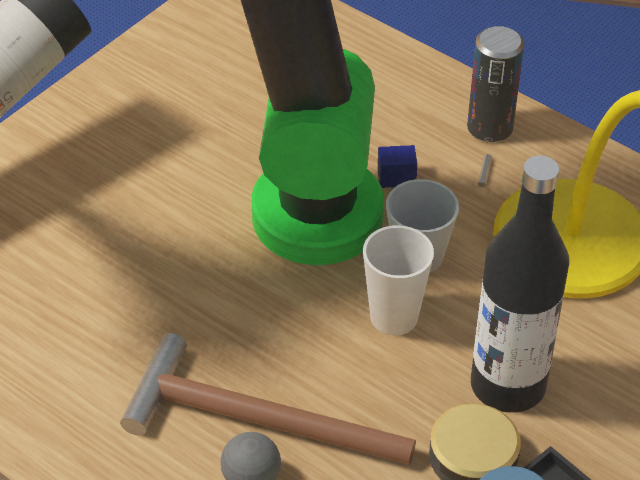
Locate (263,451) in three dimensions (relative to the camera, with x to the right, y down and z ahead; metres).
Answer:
(-0.052, 0.194, 1.463)

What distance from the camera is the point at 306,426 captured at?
1.52 m

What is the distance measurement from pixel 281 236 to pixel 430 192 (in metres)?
0.16

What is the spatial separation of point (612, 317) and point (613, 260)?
2.59 inches

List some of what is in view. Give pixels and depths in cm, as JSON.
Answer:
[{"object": "can", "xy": [495, 83], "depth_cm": 174.6}, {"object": "bottle", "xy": [521, 298], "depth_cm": 143.4}]

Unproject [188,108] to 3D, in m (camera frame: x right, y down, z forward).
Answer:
(-0.153, -0.153, 1.853)

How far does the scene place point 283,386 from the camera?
62.22 inches

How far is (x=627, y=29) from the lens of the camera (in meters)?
3.09

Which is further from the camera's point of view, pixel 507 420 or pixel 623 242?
pixel 623 242

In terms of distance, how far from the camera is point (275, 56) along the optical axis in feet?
4.98

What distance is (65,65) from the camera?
3008 mm

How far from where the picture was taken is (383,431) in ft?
4.97

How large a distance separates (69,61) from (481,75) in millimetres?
1435

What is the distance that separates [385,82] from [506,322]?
50.5 cm

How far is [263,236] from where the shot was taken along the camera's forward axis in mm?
1694

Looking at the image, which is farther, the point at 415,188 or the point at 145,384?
the point at 415,188

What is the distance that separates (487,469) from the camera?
1473 mm

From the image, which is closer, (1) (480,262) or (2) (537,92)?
(1) (480,262)
